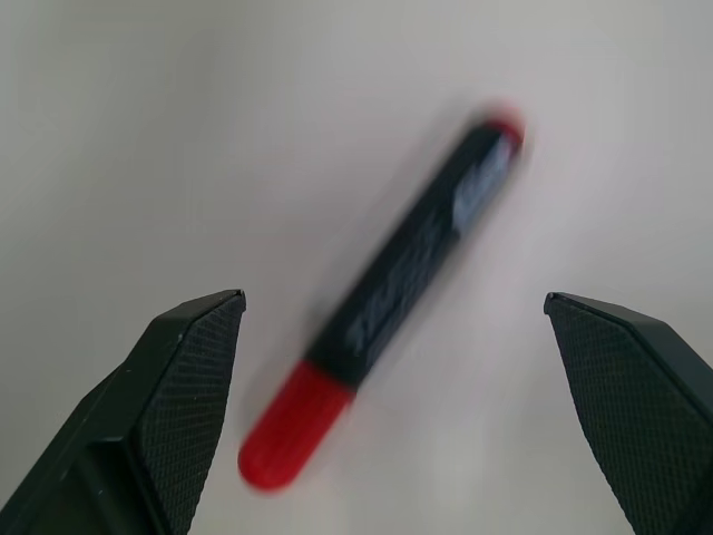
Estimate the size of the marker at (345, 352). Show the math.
Real size ≈ 13.3 cm
Endpoints: (252, 485), (511, 116)
Apparent size = √((511 − 252)² + (485 − 116)²) = 451 px
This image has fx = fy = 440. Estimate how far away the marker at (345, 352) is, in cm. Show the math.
Distance = focal length × real size / apparent size = 440 × 13.3 / 451 = 13.0 cm
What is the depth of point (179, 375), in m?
0.067
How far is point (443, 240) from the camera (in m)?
0.127
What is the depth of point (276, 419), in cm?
12.0
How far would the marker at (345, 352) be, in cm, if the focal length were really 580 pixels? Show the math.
Distance = focal length × real size / apparent size = 580 × 13.3 / 451 = 17.1 cm
